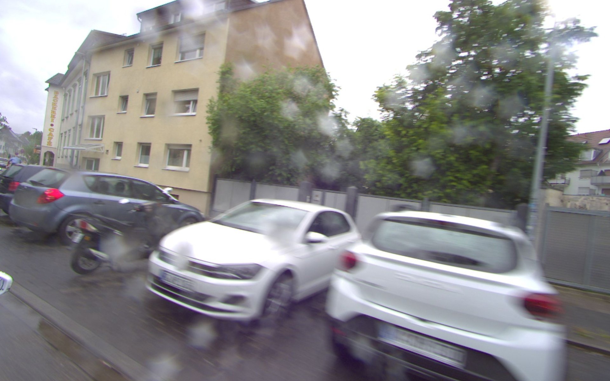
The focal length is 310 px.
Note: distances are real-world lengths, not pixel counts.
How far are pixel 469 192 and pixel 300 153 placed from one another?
6.23 metres

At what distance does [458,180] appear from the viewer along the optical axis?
9473 millimetres

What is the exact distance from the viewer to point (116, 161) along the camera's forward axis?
59.8 feet

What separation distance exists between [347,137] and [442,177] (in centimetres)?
510

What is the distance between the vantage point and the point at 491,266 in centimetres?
237

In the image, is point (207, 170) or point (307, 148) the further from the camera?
point (207, 170)

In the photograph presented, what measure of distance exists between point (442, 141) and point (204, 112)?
10745mm

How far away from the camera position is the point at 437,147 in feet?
30.1

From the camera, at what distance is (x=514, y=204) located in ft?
29.2

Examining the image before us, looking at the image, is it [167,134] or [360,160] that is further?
[167,134]

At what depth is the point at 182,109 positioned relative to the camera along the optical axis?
1641 cm

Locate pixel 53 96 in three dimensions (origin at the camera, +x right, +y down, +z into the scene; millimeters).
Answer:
(-36031, -14122, 44643)

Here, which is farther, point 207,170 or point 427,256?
point 207,170

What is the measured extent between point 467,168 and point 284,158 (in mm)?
6337

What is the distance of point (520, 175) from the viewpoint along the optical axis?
8210mm

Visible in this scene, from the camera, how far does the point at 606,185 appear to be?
153 feet

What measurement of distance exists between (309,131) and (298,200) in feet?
9.47

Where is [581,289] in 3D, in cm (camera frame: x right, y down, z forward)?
(679, 213, 772)

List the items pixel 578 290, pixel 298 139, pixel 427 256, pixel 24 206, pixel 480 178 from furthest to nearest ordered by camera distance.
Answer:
pixel 298 139 > pixel 480 178 > pixel 578 290 > pixel 24 206 > pixel 427 256

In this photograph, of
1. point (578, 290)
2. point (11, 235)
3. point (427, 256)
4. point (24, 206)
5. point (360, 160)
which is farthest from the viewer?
point (360, 160)

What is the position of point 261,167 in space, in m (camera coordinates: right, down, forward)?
(-1.82, -1.23, 12.79)

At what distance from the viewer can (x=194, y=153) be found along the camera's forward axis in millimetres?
14796

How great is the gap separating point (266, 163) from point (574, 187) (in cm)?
5947
